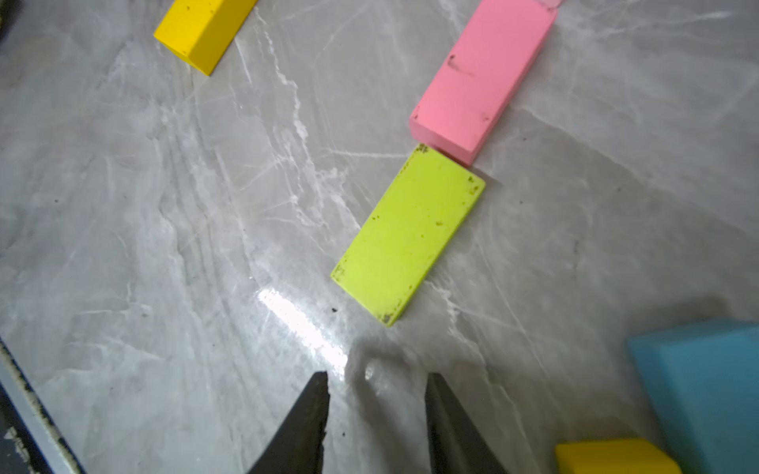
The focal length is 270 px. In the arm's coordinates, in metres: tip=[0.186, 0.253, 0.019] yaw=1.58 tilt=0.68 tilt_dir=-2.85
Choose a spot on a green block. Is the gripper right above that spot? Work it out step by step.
Green block: pixel (409, 234)
Going straight down, the gripper lands at: (385, 376)
Error right in the picture ≈ 0.011 m
Error up in the picture ≈ 0.051 m
Picture right, in the arm's axes = (cos(yaw), sin(yaw)) = (cos(1.58), sin(1.58)) = (-0.009, 1.000)
Picture up, in the arm's axes = (-sin(yaw), cos(yaw)) = (-1.000, -0.009)
Move = error right × picture right + error up × picture up = 0.011 × (-0.009, 1.000) + 0.051 × (-1.000, -0.009) = (-0.051, 0.011) m
New position = tip + move = (0.186, 0.253) + (-0.051, 0.011) = (0.135, 0.264) m
Distance to move = √((-0.051)² + 0.011²) = 0.052 m
Lined up (within 0.02 m)? 0.052 ≥ 0.02, so no
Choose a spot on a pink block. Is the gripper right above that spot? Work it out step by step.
Pink block: pixel (483, 79)
Going straight down, the gripper lands at: (385, 376)
Error right in the picture ≈ 0.041 m
Error up in the picture ≈ 0.106 m
Picture right, in the arm's axes = (cos(yaw), sin(yaw)) = (cos(1.58), sin(1.58)) = (-0.009, 1.000)
Picture up, in the arm's axes = (-sin(yaw), cos(yaw)) = (-1.000, -0.009)
Move = error right × picture right + error up × picture up = 0.041 × (-0.009, 1.000) + 0.106 × (-1.000, -0.009) = (-0.106, 0.040) m
New position = tip + move = (0.186, 0.253) + (-0.106, 0.040) = (0.080, 0.293) m
Distance to move = √((-0.106)² + 0.040²) = 0.113 m
Lined up (within 0.02 m)? 0.113 ≥ 0.02, so no
